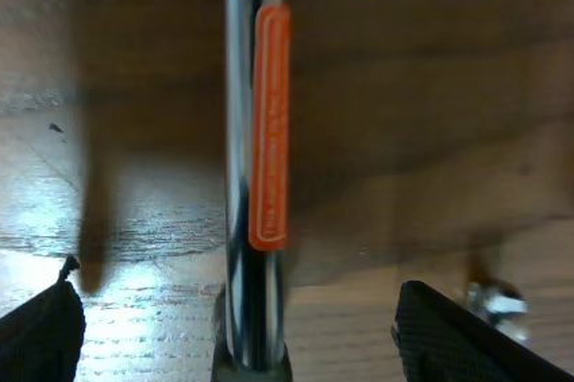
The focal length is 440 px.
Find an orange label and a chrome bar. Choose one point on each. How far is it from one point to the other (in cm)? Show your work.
Orange label: pixel (269, 185), depth ~ 6.3 cm
Chrome bar: pixel (247, 315), depth ~ 6.8 cm
Difference in the image plane ~ 2.1 cm
Depth difference = 6.8 - 6.3 = 0.5 cm
Total distance = sqrt(difference in the image plane**2 + depth difference**2) = sqrt(2.1**2 + 0.5**2) = 2.2 cm
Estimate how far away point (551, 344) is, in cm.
11.6
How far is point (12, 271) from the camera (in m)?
0.10
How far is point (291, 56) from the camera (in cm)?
8.7
